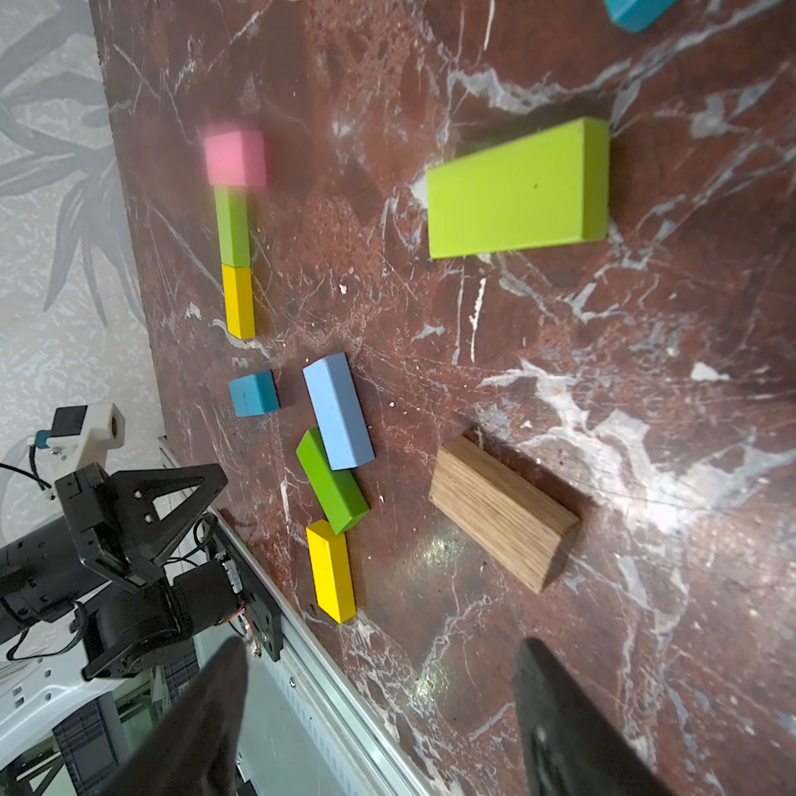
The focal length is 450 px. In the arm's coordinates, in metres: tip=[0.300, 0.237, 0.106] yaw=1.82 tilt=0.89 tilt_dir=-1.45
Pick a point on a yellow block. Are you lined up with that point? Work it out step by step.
Yellow block: pixel (329, 554)
Spot straight below the gripper: (608, 489)
Offset right in the picture ≈ -0.161 m
Offset up in the picture ≈ -0.117 m
Picture right, in the arm's axes = (cos(yaw), sin(yaw)) = (cos(1.82), sin(1.82)) = (-0.247, 0.969)
Picture up, in the arm's axes = (-sin(yaw), cos(yaw)) = (-0.969, -0.247)
Move = offset right · picture right + offset up · picture up = -0.161 · (-0.247, 0.969) + (-0.117) · (-0.969, -0.247) = (0.153, -0.127) m
New position = tip + move = (0.300, 0.237) + (0.153, -0.127) = (0.453, 0.110) m
Distance to move = √(0.153² + (-0.127)²) = 0.199 m
Lined up (within 0.02 m)? 0.199 ≥ 0.02, so no
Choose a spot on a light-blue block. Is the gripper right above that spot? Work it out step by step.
Light-blue block: pixel (329, 379)
Spot straight below the gripper: (608, 489)
Offset right in the picture ≈ -0.150 m
Offset up in the picture ≈ 0.002 m
Picture right, in the arm's axes = (cos(yaw), sin(yaw)) = (cos(1.82), sin(1.82)) = (-0.247, 0.969)
Picture up, in the arm's axes = (-sin(yaw), cos(yaw)) = (-0.969, -0.247)
Move = offset right · picture right + offset up · picture up = -0.150 · (-0.247, 0.969) + 0.002 · (-0.969, -0.247) = (0.035, -0.146) m
New position = tip + move = (0.300, 0.237) + (0.035, -0.146) = (0.335, 0.091) m
Distance to move = √(0.035² + (-0.146)²) = 0.150 m
Lined up (within 0.02 m)? 0.150 ≥ 0.02, so no
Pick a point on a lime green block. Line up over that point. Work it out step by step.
Lime green block: pixel (523, 194)
Spot straight below the gripper: (608, 489)
Offset right in the picture ≈ -0.034 m
Offset up in the picture ≈ 0.088 m
Picture right, in the arm's axes = (cos(yaw), sin(yaw)) = (cos(1.82), sin(1.82)) = (-0.247, 0.969)
Picture up, in the arm's axes = (-sin(yaw), cos(yaw)) = (-0.969, -0.247)
Move = offset right · picture right + offset up · picture up = -0.034 · (-0.247, 0.969) + 0.088 · (-0.969, -0.247) = (-0.077, -0.055) m
New position = tip + move = (0.300, 0.237) + (-0.077, -0.055) = (0.223, 0.182) m
Distance to move = √((-0.077)² + (-0.055)²) = 0.095 m
Lined up to begin with (within 0.02 m)? 0.095 ≥ 0.02, so no
